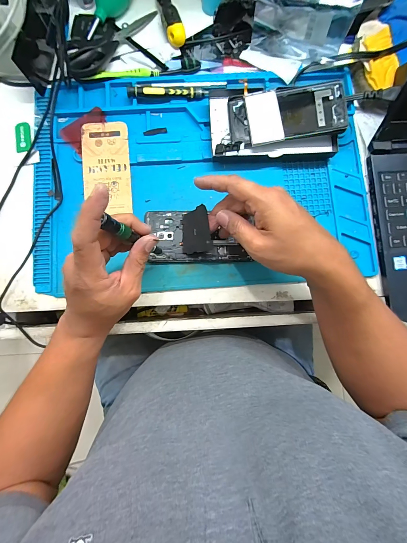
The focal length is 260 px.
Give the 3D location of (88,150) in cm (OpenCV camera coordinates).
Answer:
(-16.8, -17.8, 36.4)

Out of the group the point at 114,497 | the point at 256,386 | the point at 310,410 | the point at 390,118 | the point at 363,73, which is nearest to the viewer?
the point at 114,497

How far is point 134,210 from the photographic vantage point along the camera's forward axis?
0.360 metres

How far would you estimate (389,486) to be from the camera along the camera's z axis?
194 millimetres

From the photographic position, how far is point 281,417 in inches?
10.13

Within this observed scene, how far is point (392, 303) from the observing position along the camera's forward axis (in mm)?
352

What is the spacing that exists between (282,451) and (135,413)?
15.8cm

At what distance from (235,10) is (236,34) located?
0.029 meters

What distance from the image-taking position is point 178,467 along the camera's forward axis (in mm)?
209

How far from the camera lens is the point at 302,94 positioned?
0.357m

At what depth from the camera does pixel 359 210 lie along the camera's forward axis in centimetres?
37.5

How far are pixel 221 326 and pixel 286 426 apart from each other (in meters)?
0.155

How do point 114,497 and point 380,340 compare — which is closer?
point 114,497

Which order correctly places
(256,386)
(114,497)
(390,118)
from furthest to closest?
(390,118) > (256,386) > (114,497)

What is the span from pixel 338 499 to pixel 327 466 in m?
0.020

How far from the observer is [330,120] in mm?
350

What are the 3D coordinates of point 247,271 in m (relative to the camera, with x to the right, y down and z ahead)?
(0.061, -0.001, 0.359)

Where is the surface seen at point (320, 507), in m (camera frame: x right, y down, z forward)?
(0.077, 0.156, 0.177)

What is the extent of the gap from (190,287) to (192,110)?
0.869ft

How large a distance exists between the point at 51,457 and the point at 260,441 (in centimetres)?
24.9

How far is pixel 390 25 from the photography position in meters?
0.375

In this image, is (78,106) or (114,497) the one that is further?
(78,106)

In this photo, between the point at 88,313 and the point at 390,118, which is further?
the point at 390,118
